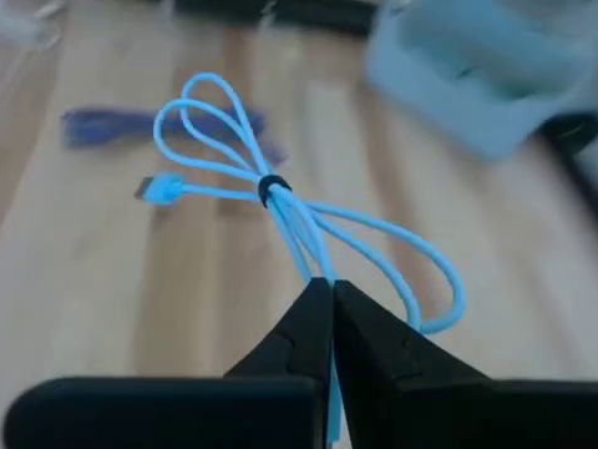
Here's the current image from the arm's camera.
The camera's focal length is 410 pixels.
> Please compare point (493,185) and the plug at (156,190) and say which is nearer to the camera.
The plug at (156,190)
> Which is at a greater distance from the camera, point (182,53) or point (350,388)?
Point (182,53)
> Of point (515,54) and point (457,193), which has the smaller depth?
Point (457,193)
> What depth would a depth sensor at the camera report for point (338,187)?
34.2cm
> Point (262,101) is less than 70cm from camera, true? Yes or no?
Yes
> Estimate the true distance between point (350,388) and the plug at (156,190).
24.5cm
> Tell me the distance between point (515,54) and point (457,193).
20.6cm
